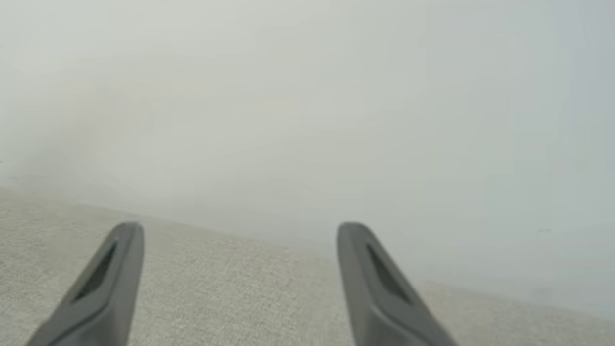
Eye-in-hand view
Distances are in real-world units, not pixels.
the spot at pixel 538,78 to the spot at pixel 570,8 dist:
61 millimetres.
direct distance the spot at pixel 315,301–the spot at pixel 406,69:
276 millimetres.
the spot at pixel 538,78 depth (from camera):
470 millimetres.
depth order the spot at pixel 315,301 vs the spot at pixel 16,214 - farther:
The spot at pixel 16,214.
